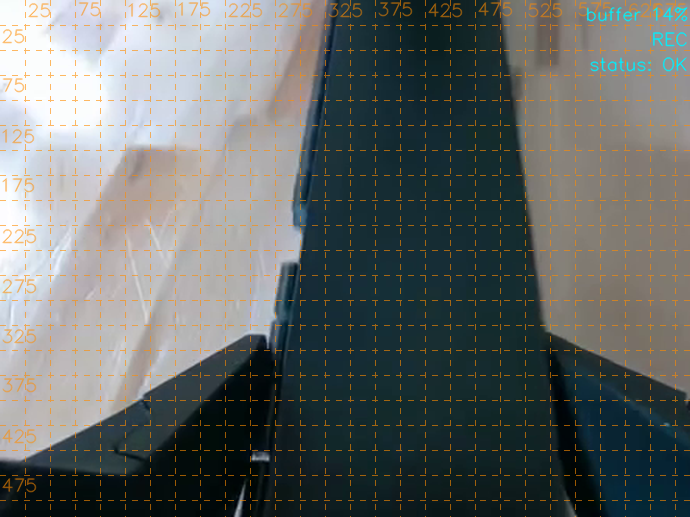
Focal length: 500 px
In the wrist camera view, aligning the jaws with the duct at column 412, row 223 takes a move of 0.4 cm to the right and 2.9 cm up.
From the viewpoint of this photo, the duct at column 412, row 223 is 10.6 cm away.
